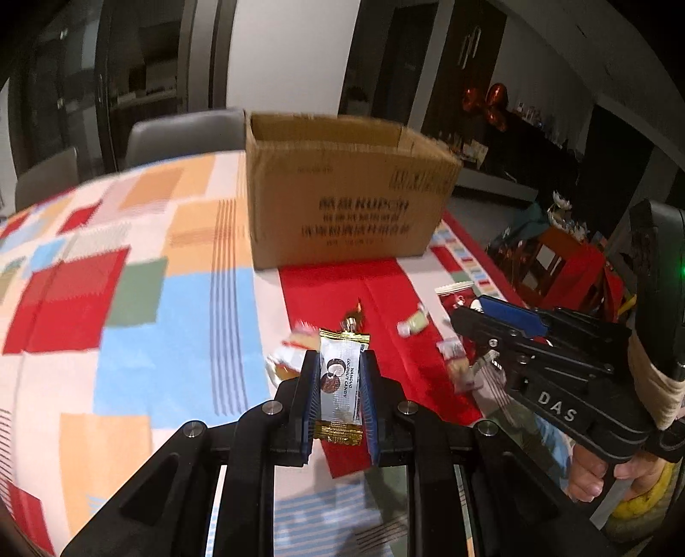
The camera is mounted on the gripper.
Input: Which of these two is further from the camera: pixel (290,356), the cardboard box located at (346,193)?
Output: the cardboard box located at (346,193)
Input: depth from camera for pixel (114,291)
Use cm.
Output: 23.6 cm
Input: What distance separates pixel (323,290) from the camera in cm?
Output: 29.3 cm
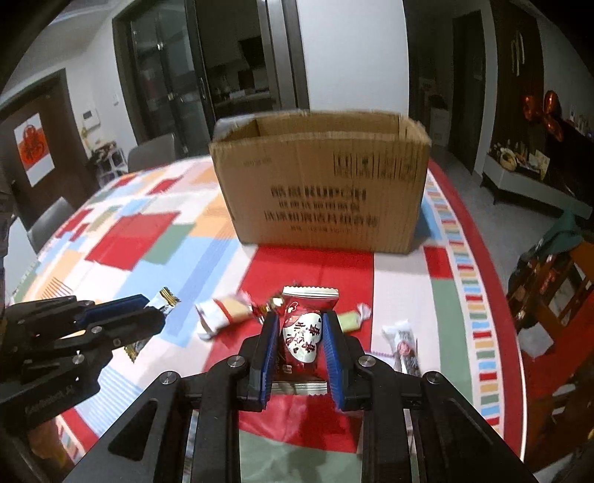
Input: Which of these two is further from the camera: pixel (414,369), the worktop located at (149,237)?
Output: the worktop located at (149,237)
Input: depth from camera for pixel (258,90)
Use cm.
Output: 284.1 cm
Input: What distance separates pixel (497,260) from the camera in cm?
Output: 111.3 cm
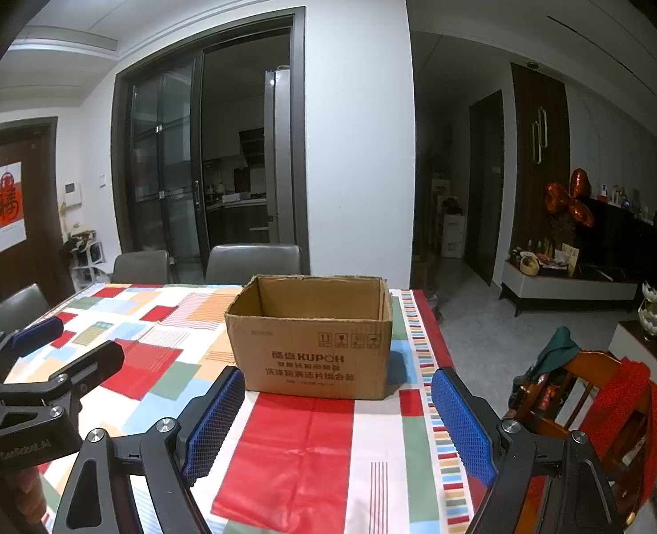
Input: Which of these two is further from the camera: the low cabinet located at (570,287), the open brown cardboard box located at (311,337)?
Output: the low cabinet
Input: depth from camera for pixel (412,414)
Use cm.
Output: 35.5 cm
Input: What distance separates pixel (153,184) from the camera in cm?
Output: 168.8 cm
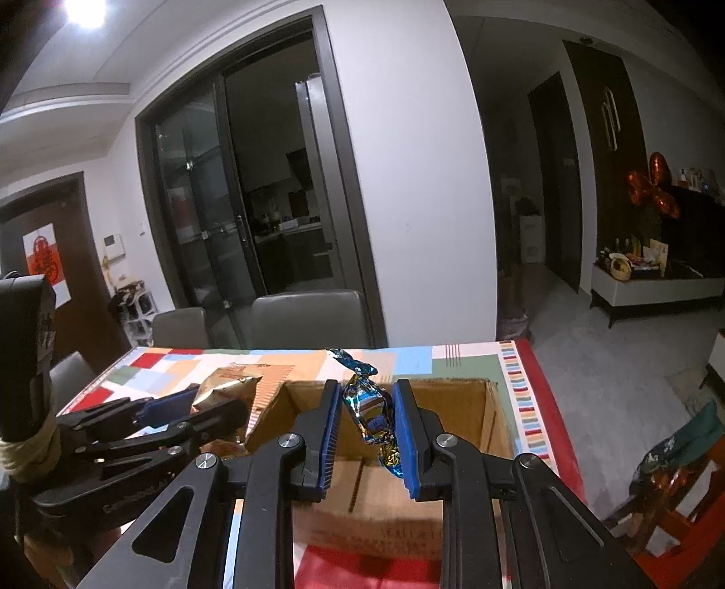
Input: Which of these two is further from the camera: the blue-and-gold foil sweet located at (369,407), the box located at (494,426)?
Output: the box
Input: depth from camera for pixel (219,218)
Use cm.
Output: 152.4 cm
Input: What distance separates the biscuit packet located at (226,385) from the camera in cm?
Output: 15.4 cm
